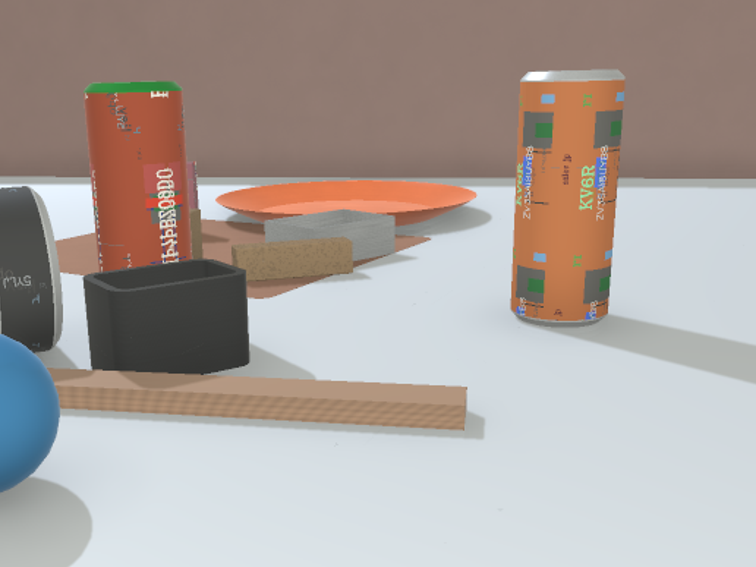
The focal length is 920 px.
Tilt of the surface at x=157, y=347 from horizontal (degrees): 90
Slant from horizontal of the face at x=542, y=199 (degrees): 90
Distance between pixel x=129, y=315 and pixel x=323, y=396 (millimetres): 100
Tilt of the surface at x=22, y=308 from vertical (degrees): 14
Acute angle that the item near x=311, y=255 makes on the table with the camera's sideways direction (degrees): 20
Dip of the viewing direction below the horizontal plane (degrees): 13
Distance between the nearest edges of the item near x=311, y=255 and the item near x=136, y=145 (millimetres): 81
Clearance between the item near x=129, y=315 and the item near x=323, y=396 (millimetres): 6
